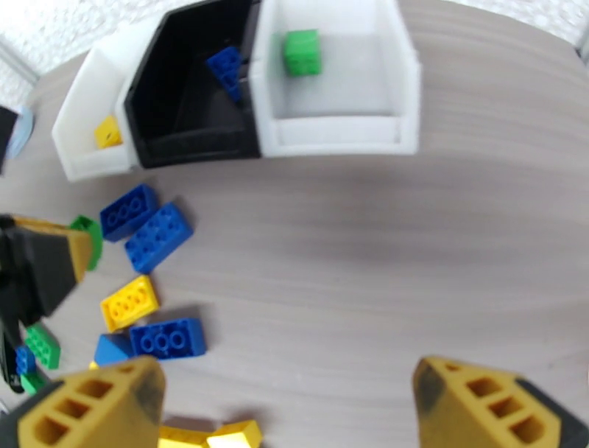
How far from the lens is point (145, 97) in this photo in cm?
24.0

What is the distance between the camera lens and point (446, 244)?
219mm

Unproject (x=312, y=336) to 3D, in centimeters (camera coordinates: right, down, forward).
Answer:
(1.5, 8.3, 22.2)

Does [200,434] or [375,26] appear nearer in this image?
[200,434]

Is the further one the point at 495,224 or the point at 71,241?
the point at 495,224

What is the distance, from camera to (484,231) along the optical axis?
0.706 ft

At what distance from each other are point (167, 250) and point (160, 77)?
0.561ft

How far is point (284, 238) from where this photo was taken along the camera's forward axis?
246 mm

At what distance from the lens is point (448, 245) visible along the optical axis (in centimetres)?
21.9

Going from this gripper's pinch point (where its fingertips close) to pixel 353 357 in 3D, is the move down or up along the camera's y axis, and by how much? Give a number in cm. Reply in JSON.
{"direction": "down", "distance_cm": 4.9}

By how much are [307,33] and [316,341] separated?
0.277m

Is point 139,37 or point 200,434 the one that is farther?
point 139,37

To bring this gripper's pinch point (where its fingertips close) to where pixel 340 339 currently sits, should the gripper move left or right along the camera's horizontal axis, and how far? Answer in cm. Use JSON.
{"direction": "right", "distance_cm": 3.3}

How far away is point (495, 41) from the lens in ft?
0.860

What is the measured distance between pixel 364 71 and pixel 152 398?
0.307m

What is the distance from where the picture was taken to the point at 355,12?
0.257m

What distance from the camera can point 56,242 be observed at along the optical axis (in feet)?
0.482

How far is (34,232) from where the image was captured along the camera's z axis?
13.1cm

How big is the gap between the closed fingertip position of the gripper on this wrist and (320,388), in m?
0.142

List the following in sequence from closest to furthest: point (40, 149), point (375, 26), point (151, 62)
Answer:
point (151, 62) → point (375, 26) → point (40, 149)

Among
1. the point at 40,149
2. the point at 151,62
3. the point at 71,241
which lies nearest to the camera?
the point at 71,241

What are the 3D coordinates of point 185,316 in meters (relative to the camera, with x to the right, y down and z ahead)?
(-0.091, 0.077, 0.244)

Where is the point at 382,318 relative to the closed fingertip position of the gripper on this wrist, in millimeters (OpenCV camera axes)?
(64, 20, 125)

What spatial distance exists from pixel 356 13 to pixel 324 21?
3.7 cm

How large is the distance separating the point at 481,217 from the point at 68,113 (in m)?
0.430

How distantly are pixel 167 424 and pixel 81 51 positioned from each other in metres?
0.688

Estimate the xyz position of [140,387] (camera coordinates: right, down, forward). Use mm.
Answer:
(-46, 48, 74)
